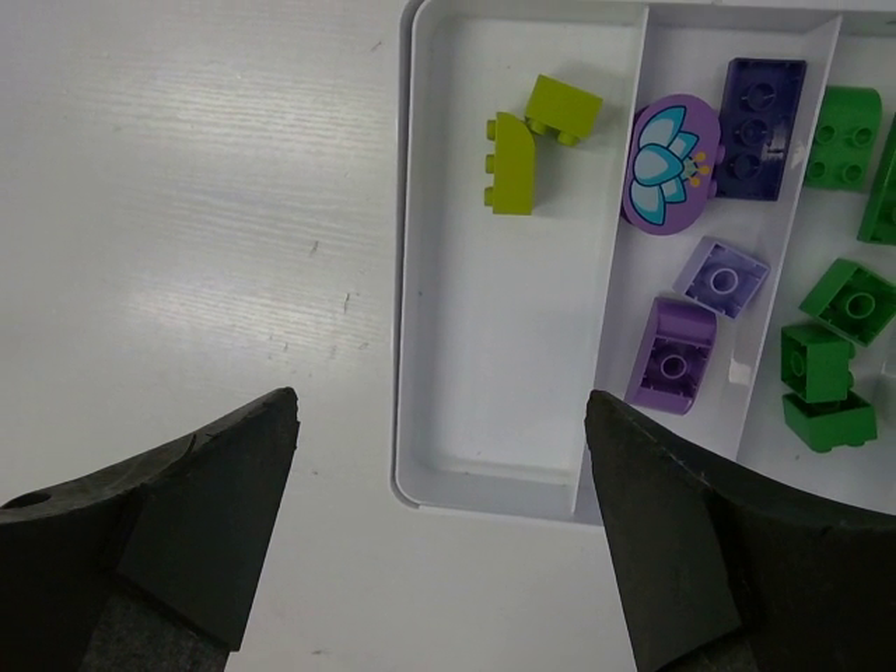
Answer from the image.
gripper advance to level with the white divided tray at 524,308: 13.1 cm.
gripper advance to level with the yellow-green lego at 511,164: 14.9 cm.
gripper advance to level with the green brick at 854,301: 11.0 cm.
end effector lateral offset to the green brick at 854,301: 20.6 cm right.
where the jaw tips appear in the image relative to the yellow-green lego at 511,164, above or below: Below.
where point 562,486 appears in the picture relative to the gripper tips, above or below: Below.
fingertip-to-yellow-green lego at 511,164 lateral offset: 2.9 cm right.
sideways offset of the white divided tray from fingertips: 4.1 cm right.
